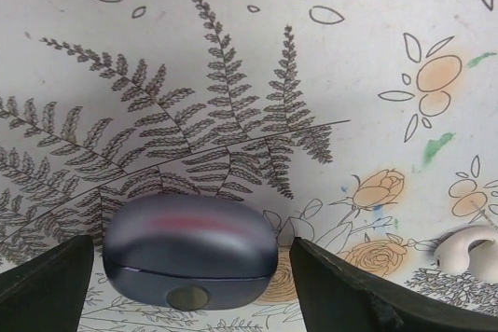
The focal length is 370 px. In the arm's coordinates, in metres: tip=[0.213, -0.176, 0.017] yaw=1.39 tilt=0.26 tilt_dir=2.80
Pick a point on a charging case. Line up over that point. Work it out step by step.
Charging case: at (180, 252)
Where the gripper would land: (191, 246)
Gap right in the picture: about -0.004 m
Gap up in the picture: about 0.019 m
Picture right, in the arm's axes = (cos(yaw), sin(yaw)) = (cos(1.39), sin(1.39)) = (0.180, 0.984)
Picture up, in the arm's axes = (-sin(yaw), cos(yaw)) = (-0.984, 0.180)
Move = gap right * picture right + gap up * picture up = -0.004 * (0.180, 0.984) + 0.019 * (-0.984, 0.180) = (-0.019, -0.001) m
New position = tip + move = (0.213, -0.176) + (-0.019, -0.001) = (0.194, -0.177) m
Distance to move = sqrt((-0.019)^2 + (-0.001)^2) = 0.019 m
Lined up to begin with (within 0.02 m)? 0.019 < 0.02, so yes
